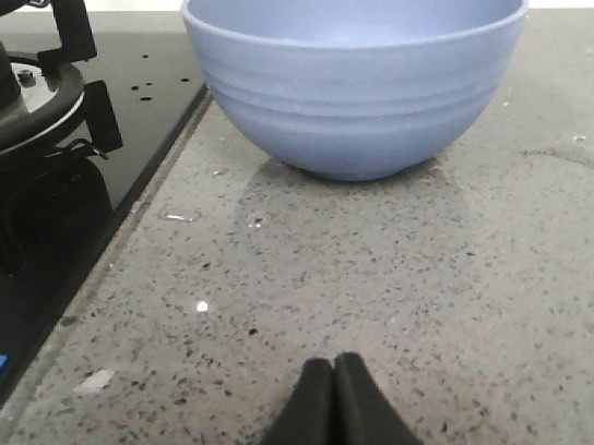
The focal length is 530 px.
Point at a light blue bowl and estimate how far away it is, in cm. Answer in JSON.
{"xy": [352, 89], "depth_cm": 19.0}
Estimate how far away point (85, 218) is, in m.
0.22
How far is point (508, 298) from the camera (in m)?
0.19
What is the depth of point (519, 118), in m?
0.31
